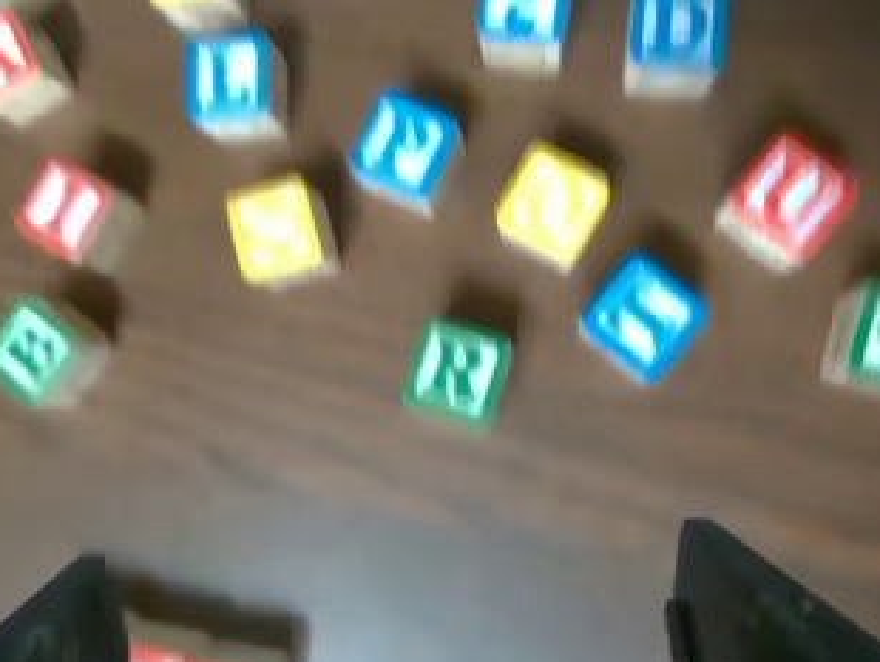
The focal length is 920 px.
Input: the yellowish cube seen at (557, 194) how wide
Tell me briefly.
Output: Something like 0.032 metres.
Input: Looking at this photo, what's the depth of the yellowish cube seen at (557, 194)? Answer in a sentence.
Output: The yellowish cube seen at (557, 194) sits about 0.311 metres away.
